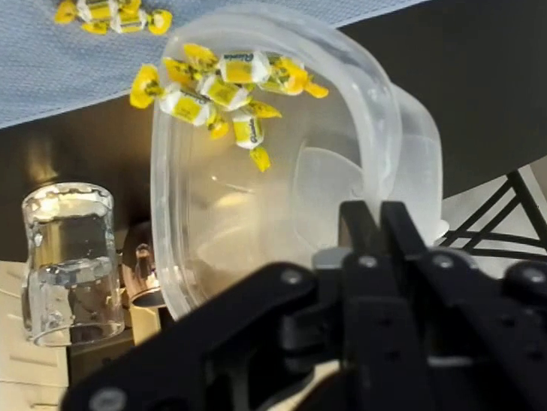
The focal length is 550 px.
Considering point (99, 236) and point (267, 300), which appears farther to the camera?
point (99, 236)

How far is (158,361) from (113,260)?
1.839ft

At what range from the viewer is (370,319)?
99 millimetres

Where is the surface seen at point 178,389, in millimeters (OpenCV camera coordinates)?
(-15, 30, 90)

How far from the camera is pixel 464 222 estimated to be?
137.5 cm

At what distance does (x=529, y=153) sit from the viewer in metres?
0.779

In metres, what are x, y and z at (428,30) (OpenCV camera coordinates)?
(0.134, -0.151, 0.471)

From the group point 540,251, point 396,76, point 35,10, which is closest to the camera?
point 35,10

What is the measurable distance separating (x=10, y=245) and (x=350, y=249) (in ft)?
2.027

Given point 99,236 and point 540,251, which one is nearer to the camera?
point 99,236

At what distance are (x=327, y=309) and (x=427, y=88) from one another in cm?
48.0

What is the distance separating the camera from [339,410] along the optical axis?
8.6 cm

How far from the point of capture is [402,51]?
19.30 inches

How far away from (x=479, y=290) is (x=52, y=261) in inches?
21.51

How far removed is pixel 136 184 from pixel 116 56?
21.6cm

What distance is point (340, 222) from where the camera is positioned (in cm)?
16.2

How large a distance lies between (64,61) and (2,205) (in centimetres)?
24.4

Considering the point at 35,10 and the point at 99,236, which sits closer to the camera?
the point at 35,10

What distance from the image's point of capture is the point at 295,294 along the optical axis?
0.116 metres

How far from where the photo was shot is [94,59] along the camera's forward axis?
0.403 meters

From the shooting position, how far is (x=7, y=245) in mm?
662

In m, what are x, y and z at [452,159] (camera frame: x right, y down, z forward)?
(0.241, -0.061, 0.739)

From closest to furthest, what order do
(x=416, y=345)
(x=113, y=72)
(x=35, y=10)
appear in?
(x=416, y=345) → (x=35, y=10) → (x=113, y=72)
